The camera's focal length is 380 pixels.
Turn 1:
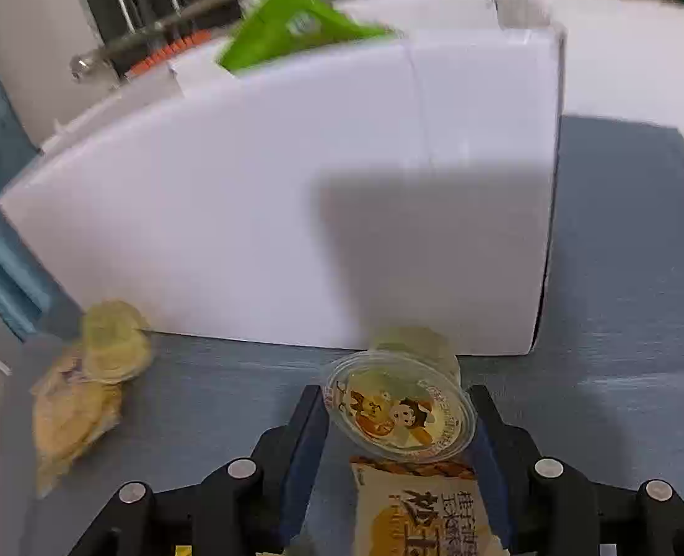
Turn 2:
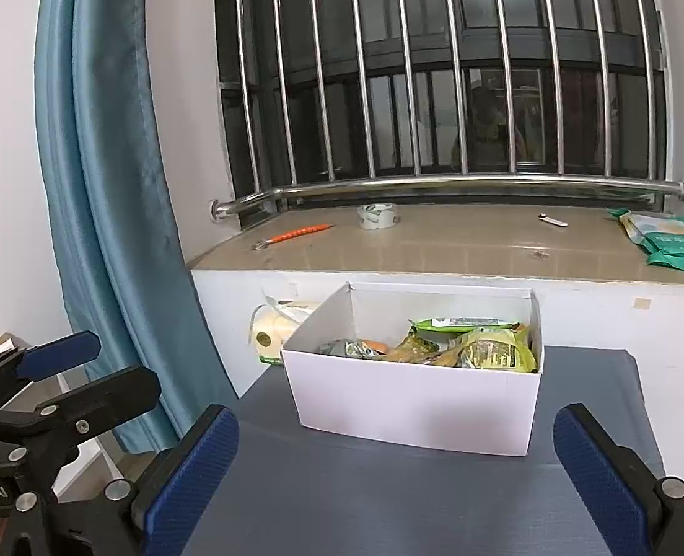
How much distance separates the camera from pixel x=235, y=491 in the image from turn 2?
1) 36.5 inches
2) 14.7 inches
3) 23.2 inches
2) 14.7 inches
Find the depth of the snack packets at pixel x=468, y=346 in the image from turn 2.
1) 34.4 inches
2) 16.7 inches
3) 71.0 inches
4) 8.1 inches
2) 16.7 inches
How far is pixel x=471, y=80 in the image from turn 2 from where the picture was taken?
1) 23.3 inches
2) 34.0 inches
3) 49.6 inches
2) 34.0 inches
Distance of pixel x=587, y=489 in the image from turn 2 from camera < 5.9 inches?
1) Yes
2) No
1) Yes
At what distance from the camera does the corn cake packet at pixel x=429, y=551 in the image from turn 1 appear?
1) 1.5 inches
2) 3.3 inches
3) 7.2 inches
2) 3.3 inches
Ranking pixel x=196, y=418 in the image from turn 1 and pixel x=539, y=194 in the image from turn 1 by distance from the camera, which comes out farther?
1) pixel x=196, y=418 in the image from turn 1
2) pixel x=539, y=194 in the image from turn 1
1) pixel x=196, y=418 in the image from turn 1
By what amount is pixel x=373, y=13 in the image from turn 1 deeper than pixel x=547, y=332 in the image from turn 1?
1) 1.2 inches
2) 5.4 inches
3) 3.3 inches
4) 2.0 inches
3) 3.3 inches
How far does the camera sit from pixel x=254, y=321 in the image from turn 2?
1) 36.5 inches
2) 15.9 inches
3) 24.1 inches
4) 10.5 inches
3) 24.1 inches
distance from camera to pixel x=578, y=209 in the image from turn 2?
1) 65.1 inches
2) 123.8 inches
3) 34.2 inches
3) 34.2 inches
